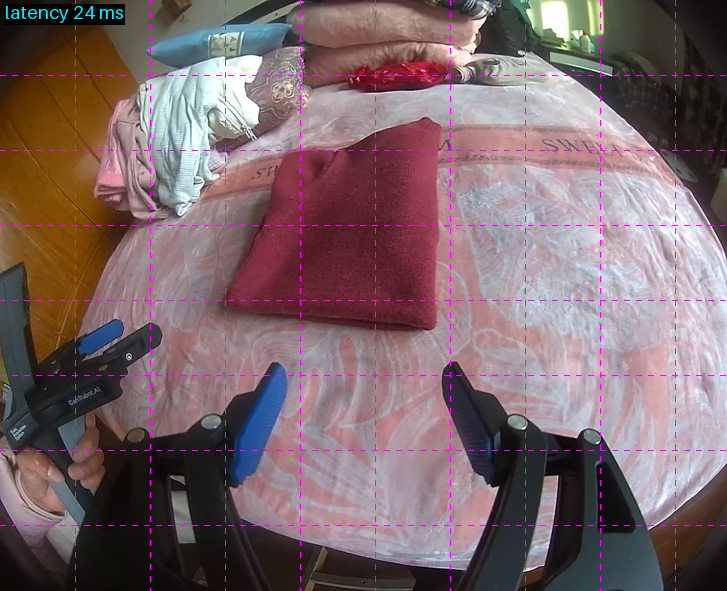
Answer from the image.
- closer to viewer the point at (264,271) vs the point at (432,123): point at (264,271)
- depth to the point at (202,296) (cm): 39.2
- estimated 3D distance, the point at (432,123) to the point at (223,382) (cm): 46.9
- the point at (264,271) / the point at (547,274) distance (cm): 31.6
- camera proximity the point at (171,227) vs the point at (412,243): point at (412,243)
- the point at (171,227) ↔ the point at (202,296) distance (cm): 35.0
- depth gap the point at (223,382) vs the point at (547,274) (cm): 5.3
